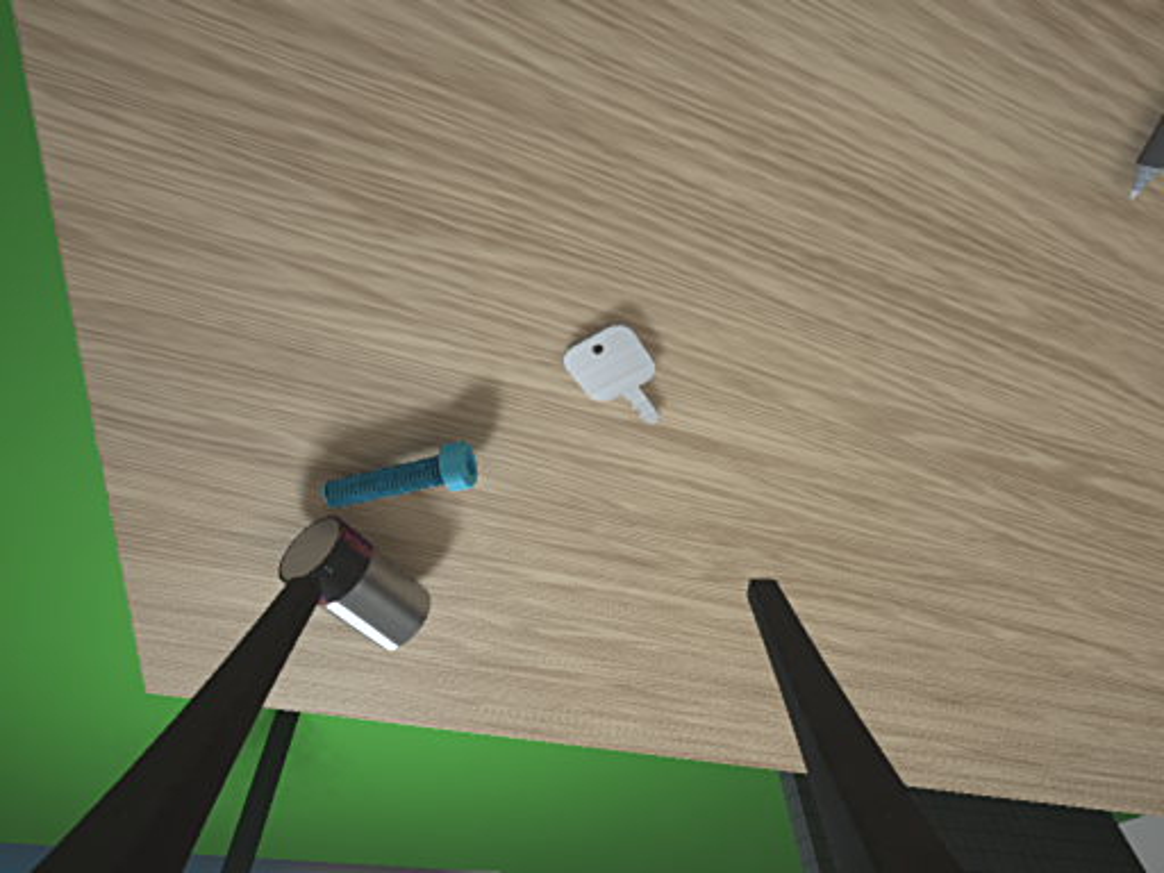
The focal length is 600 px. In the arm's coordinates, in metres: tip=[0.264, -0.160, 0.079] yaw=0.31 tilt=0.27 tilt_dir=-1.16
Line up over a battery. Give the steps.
Battery: at (358, 583)
Spot straight below the gripper: (541, 377)
Error right in the image ≈ -0.080 m
Error up in the image ≈ -0.085 m
Image right, in the arm's axes = (cos(yaw), sin(yaw)) = (cos(0.31), sin(0.31)) = (0.952, 0.305)
Image up, in the arm's axes = (-sin(yaw), cos(yaw)) = (-0.305, 0.952)
Move = error right × image right + error up × image up = -0.080 × (0.952, 0.305) + (-0.085) × (-0.305, 0.952) = (-0.050, -0.105) m
Target = tip + move = (0.264, -0.160) + (-0.050, -0.105) = (0.214, -0.265) m
Distance to move = √((-0.050)² + (-0.105)²) = 0.116 m
Already lined up (within 0.02 m)? 0.116 ≥ 0.02, so no
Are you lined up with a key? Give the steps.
Key: at (612, 367)
Spot straight below the gripper: (541, 377)
Error right in the image ≈ 0.025 m
Error up in the image ≈ 0.007 m
Image right, in the arm's axes = (cos(yaw), sin(yaw)) = (cos(0.31), sin(0.31)) = (0.952, 0.305)
Image up, in the arm's axes = (-sin(yaw), cos(yaw)) = (-0.305, 0.952)
Move = error right × image right + error up × image up = 0.025 × (0.952, 0.305) + 0.007 × (-0.305, 0.952) = (0.022, 0.014) m
Target = tip + move = (0.264, -0.160) + (0.022, 0.014) = (0.286, -0.146) m
Distance to move = √(0.022² + 0.014²) = 0.026 m
Lined up (within 0.02 m)? 0.026 ≥ 0.02, so no
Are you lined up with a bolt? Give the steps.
Bolt: at (405, 478)
Spot straight below the gripper: (541, 377)
Error right in the image ≈ -0.053 m
Error up in the image ≈ -0.038 m
Image right, in the arm's axes = (cos(yaw), sin(yaw)) = (cos(0.31), sin(0.31)) = (0.952, 0.305)
Image up, in the arm's axes = (-sin(yaw), cos(yaw)) = (-0.305, 0.952)
Move = error right × image right + error up × image up = -0.053 × (0.952, 0.305) + (-0.038) × (-0.305, 0.952) = (-0.039, -0.052) m
Target = tip + move = (0.264, -0.160) + (-0.039, -0.052) = (0.225, -0.212) m
Distance to move = √((-0.039)² + (-0.052)²) = 0.065 m
Lined up (within 0.02 m)? 0.065 ≥ 0.02, so no
